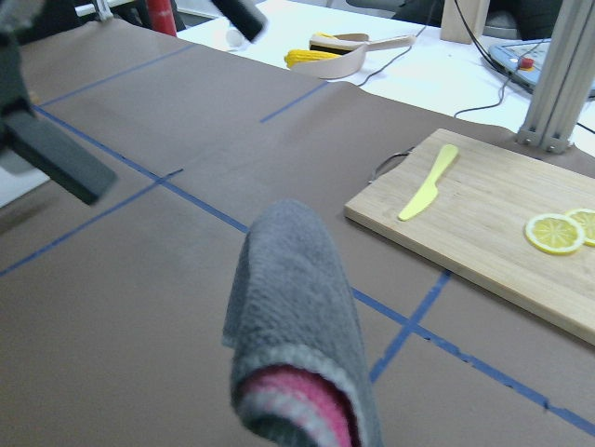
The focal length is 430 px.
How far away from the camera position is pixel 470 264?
1.469 feet

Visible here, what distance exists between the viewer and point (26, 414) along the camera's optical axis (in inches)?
14.52

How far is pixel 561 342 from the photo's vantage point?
39.2 centimetres

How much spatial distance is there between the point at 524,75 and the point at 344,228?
2.445ft

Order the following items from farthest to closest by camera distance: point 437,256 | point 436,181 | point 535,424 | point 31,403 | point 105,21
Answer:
point 105,21, point 436,181, point 437,256, point 31,403, point 535,424

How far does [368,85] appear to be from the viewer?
105.7 cm

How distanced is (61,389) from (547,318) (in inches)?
17.83

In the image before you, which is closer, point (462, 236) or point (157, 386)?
point (157, 386)

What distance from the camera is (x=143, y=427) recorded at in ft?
1.167

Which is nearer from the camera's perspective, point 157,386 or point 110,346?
point 157,386

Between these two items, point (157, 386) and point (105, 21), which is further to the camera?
point (105, 21)

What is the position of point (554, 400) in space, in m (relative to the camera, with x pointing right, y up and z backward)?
(0.211, -0.147, -0.353)

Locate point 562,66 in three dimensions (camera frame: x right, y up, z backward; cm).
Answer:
(33.5, 19.7, -54.3)

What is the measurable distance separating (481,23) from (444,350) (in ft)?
3.720

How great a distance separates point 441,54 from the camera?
3.848 feet

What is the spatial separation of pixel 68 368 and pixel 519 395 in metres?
0.401

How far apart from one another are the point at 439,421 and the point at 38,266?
45.9 centimetres

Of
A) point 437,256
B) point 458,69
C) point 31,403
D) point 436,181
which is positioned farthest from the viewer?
point 458,69

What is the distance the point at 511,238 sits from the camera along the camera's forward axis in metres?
0.472

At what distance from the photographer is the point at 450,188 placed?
54.2cm

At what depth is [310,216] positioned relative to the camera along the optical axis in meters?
0.219

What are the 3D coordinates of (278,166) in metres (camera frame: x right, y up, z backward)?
(-0.030, 0.082, -0.630)

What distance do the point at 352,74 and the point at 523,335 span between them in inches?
33.88
